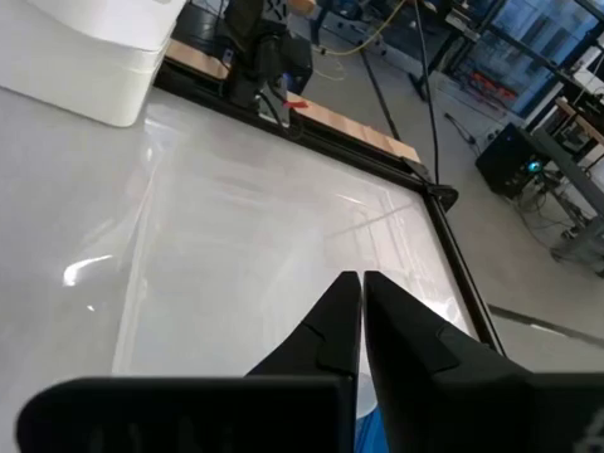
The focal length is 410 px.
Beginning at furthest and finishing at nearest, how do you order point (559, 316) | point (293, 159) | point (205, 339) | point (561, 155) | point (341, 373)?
point (561, 155) > point (559, 316) > point (293, 159) > point (205, 339) > point (341, 373)

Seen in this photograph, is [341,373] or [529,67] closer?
[341,373]

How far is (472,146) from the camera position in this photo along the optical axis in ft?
12.633

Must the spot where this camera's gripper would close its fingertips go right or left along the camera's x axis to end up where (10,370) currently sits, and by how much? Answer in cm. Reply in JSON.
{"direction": "left", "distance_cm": 20.6}

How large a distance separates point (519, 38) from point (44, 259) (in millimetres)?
4996

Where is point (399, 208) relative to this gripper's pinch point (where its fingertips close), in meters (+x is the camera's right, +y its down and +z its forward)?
(0.142, -0.048, 0.554)

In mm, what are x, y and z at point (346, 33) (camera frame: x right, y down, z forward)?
(467, -1994, 4189)

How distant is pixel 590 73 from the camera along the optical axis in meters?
3.361

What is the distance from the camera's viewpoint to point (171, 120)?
552 millimetres

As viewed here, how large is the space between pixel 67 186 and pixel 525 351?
2079mm

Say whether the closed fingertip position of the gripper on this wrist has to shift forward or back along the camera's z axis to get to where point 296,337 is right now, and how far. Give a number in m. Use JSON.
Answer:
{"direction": "back", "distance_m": 0.039}

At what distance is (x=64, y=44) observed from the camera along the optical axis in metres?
0.420

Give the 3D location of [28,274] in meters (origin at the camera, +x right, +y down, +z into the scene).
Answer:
(-0.208, 0.037, 0.325)

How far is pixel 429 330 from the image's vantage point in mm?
70

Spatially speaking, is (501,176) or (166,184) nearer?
(166,184)

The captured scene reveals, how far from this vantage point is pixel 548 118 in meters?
3.448

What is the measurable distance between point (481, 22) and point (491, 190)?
1.783 m

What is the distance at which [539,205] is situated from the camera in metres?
3.339

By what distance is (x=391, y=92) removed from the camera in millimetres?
3731

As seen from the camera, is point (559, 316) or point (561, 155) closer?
point (559, 316)

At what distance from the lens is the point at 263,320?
39.1cm

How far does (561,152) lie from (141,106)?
3.422 metres

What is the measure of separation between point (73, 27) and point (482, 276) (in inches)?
88.31

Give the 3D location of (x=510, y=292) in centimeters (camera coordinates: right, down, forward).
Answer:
(117.9, 37.5, 223.3)

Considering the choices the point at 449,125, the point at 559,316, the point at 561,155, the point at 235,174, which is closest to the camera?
the point at 235,174

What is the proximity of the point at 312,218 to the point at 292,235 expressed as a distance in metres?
0.054

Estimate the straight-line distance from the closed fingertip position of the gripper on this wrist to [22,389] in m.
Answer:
0.269
